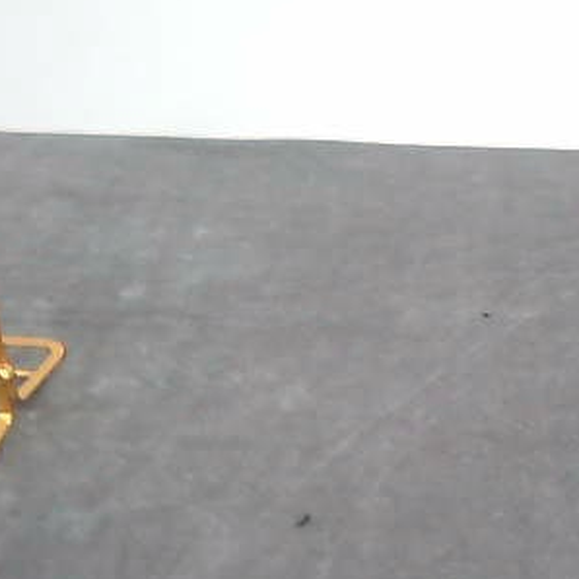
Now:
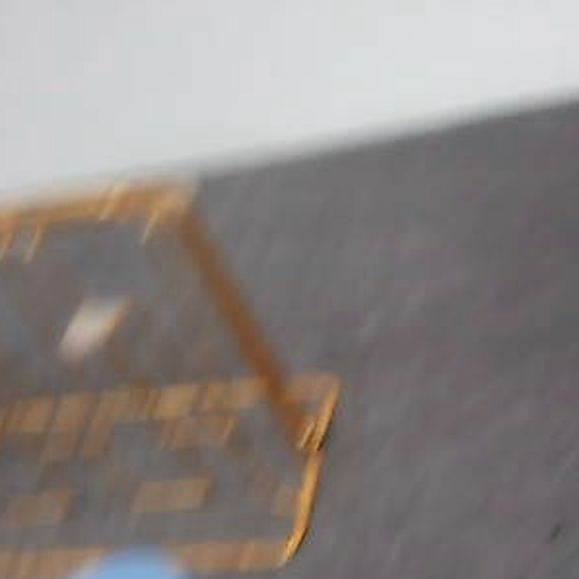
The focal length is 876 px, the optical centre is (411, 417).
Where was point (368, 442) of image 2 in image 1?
[90, 404]
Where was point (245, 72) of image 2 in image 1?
[49, 37]
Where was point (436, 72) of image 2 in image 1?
[262, 88]
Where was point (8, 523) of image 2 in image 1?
out of view
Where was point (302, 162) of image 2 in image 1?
[96, 150]
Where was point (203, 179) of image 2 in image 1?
out of view
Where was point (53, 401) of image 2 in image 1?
out of view
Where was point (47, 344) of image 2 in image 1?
out of view
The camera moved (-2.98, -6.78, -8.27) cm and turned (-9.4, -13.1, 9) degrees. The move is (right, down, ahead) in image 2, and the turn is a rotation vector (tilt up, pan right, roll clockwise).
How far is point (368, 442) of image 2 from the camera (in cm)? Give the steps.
Same point in image 1: (90, 404)
Lens distortion: small
Without the rotation = (90, 404) rotated by (9.4, 13.1, -9) degrees = (291, 297)
Disparity in y = 297 - 442 = -145 px
Pixels from centre = 297 - 417 = -120 px
Depth = (focal length * move down - pixels from centre * move ahead) / disparity = (876 * (-6.78) - (-120) * (-8.27)) / (-145) = (-5939.28 - 992.4) / (-145) = -6931.68 / (-145) = 47.8 cm
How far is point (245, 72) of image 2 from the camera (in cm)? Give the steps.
Same point in image 1: (49, 37)
Lens distortion: small
Without the rotation = (49, 37) rotated by (9.4, 13.1, -9) degrees = (182, -63)
Disparity in y = -63 - 72 = -135 px
Pixels from centre = -63 - 417 = -480 px
Depth = (focal length * move down - pixels from centre * move ahead) / disparity = (876 * (-6.78) - (-480) * (-8.27)) / (-135) = (-5939.28 - 3969.6) / (-135) = -9908.88 / (-135) = 73.4 cm
